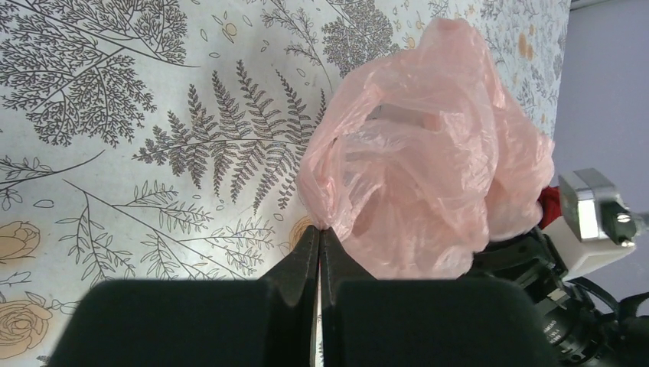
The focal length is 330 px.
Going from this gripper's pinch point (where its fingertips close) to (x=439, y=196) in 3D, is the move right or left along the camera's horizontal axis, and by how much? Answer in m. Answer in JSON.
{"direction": "right", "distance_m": 0.064}

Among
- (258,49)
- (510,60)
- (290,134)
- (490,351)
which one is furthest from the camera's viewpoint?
(510,60)

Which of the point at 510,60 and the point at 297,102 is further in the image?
the point at 510,60

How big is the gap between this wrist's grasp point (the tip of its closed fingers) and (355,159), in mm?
38

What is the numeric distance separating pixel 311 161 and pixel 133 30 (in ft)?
0.398

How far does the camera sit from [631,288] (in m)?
0.632

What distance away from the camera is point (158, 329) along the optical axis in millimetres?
31

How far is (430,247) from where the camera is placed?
0.612 feet

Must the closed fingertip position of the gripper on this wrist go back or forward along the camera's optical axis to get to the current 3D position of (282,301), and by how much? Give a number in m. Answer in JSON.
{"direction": "back", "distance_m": 0.106}

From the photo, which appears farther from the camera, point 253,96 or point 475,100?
point 253,96

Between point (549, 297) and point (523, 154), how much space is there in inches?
4.16

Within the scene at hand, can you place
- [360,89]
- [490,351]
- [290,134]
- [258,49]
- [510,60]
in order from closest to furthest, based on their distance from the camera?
[490,351], [360,89], [258,49], [290,134], [510,60]

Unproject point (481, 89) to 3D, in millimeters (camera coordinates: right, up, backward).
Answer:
(85, 54, -180)

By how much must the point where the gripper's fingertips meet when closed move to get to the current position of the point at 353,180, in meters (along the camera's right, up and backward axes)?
(0.016, 0.022, -0.011)

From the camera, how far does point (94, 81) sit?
0.527 ft

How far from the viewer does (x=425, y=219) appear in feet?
0.596

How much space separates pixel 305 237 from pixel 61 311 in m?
0.132

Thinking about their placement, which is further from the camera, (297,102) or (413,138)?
(297,102)

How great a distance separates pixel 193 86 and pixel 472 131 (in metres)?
0.161

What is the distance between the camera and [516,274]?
0.233 m

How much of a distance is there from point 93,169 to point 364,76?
0.142 metres

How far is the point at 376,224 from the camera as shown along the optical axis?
0.171 meters

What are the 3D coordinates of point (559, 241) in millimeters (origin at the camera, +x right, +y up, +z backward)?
(171, -40, -239)

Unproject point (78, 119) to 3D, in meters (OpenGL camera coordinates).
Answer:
(-0.120, 0.033, -0.157)

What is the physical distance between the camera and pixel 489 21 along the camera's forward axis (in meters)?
0.454

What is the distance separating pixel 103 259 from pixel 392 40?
0.954 feet

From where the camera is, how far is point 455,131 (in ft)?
0.572
